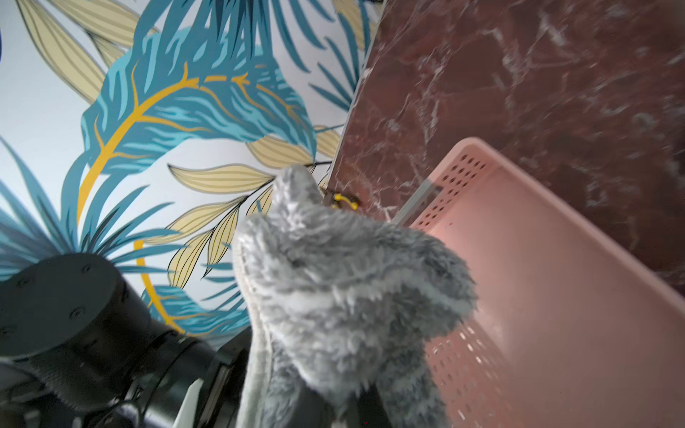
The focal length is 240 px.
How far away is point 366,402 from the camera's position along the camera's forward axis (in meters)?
0.062

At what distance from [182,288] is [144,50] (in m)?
0.490

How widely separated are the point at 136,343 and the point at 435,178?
31.3cm

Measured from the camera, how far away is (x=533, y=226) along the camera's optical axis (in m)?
0.280

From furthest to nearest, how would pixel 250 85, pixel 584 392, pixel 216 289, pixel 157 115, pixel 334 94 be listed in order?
1. pixel 216 289
2. pixel 334 94
3. pixel 250 85
4. pixel 157 115
5. pixel 584 392

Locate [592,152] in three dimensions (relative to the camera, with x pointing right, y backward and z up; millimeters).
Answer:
(265, -248, 56)

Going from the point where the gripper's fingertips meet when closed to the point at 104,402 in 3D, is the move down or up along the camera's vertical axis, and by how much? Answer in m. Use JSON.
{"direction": "down", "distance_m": 0.071}

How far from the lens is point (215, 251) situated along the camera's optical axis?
24.35 inches

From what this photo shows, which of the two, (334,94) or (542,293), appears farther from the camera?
(334,94)

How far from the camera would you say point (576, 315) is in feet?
0.807

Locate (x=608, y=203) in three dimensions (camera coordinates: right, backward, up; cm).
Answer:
(26.9, -23.7, 0.6)

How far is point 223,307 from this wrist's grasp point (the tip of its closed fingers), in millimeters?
730

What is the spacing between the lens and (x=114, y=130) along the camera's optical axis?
1.363 ft

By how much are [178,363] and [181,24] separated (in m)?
0.480

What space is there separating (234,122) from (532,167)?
51.9cm

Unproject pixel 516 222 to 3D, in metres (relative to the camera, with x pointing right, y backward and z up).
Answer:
(0.220, -0.293, -0.014)

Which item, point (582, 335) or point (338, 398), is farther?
point (582, 335)

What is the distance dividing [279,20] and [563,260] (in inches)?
22.84

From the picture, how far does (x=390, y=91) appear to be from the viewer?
1.553 ft

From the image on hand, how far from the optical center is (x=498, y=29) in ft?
1.071

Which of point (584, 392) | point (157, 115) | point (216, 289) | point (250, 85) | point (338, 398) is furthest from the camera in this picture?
point (216, 289)

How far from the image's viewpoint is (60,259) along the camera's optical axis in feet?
0.473

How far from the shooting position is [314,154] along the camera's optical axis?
0.647 meters

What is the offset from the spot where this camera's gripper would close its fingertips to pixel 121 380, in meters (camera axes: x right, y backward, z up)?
(-0.148, -0.069, -0.058)

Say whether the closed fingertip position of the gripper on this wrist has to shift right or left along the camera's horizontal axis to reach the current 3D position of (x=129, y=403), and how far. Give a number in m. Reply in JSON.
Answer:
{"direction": "left", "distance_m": 0.144}

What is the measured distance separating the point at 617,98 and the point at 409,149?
0.789 ft

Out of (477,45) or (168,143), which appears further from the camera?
(168,143)
